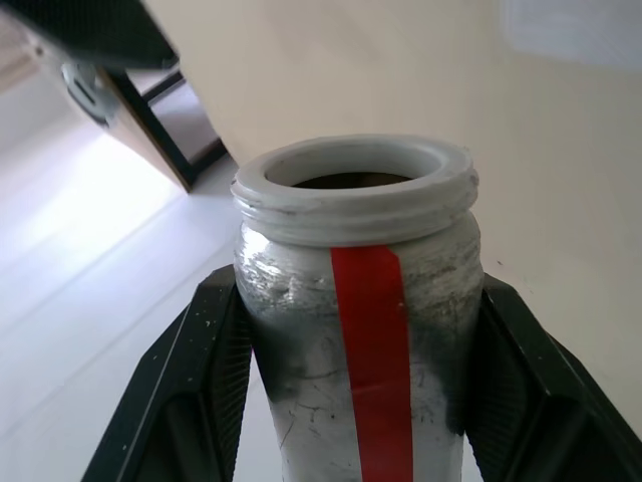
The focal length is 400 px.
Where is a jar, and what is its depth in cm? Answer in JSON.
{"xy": [359, 275], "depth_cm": 6.0}
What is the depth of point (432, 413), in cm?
7.3
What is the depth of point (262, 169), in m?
0.07
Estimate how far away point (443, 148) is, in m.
0.07
